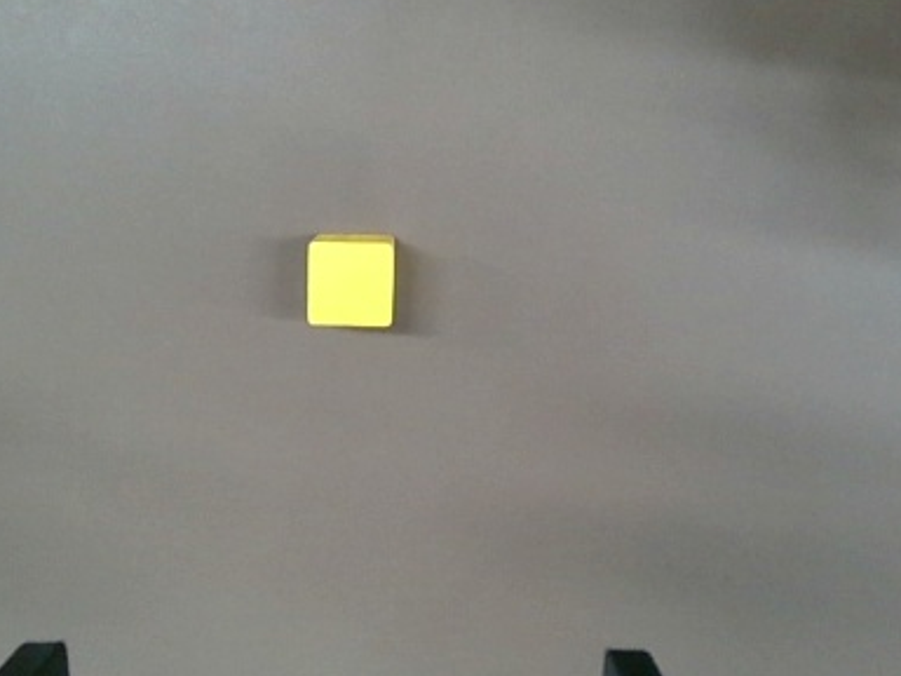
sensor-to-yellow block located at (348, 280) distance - 52.9 cm
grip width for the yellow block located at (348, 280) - 5.2 cm
